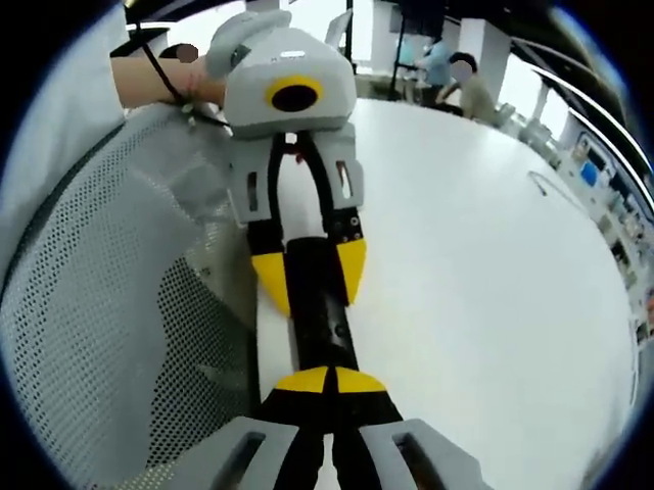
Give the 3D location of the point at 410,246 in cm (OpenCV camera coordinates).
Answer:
(8.0, -1.7, 20.1)

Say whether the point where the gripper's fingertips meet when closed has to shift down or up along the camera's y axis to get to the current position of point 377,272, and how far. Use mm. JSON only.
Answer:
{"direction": "up", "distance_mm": 48}

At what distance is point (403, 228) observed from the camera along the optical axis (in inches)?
8.45

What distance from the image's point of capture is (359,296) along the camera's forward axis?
17.1 centimetres

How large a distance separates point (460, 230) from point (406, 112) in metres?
0.489

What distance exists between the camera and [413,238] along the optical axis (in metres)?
0.207

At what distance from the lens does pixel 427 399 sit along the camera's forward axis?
0.123 m

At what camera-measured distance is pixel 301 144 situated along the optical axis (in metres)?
0.143

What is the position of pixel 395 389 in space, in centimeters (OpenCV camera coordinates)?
(4.8, 8.9, 12.9)

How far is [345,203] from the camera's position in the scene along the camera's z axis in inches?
5.63

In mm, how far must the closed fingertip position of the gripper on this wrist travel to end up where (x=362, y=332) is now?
30

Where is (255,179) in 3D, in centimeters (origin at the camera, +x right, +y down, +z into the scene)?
(-4.9, -5.8, 13.4)

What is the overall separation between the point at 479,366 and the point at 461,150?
43.6 cm

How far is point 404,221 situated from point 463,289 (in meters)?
0.095

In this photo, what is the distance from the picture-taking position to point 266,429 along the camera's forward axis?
0.051 meters

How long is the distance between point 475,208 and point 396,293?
0.192m

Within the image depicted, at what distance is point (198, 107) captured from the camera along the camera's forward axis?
0.145 meters

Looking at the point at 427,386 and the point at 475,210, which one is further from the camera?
the point at 475,210

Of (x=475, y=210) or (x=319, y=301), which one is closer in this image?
(x=319, y=301)

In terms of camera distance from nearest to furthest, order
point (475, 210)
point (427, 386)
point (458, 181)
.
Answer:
point (427, 386)
point (475, 210)
point (458, 181)

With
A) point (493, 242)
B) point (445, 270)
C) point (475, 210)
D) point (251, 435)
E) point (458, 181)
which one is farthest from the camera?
point (458, 181)

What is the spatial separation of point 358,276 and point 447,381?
4.32 inches

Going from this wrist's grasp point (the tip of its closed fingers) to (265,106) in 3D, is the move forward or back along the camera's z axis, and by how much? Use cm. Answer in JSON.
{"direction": "back", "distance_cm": 3.7}

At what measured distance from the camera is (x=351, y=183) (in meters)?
0.142

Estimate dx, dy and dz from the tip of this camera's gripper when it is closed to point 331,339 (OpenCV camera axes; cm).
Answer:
(-0.9, -0.5, 1.1)

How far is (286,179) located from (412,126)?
372 mm

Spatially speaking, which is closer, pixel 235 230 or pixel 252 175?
pixel 252 175
